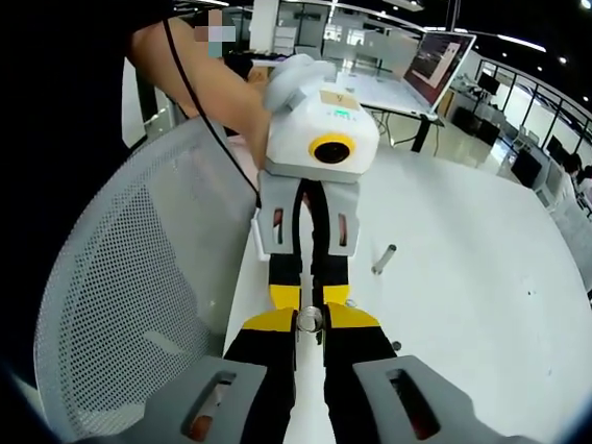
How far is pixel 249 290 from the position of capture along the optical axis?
0.872 ft

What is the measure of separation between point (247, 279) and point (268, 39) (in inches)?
217.16

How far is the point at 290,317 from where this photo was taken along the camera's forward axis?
0.330 feet

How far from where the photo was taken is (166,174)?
0.692 ft

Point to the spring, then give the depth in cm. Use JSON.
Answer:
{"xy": [310, 321], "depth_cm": 11.9}

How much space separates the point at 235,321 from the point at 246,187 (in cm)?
21.6

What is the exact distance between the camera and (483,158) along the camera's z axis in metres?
2.75

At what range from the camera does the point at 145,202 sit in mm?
186

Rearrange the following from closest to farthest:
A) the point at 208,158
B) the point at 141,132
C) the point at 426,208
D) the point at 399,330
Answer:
the point at 399,330 → the point at 208,158 → the point at 426,208 → the point at 141,132

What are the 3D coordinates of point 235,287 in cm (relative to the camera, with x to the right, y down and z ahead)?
(-8.7, 9.3, 29.7)

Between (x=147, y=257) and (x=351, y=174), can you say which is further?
(x=147, y=257)

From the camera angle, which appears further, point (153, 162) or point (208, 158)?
point (208, 158)

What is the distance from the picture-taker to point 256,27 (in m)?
3.55

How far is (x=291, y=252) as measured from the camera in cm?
15.7

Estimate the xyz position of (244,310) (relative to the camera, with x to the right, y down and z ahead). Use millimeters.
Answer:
(-63, 107, 247)

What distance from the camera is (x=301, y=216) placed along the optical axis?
1.185 ft

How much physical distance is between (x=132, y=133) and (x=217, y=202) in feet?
7.22

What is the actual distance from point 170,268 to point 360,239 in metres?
0.27
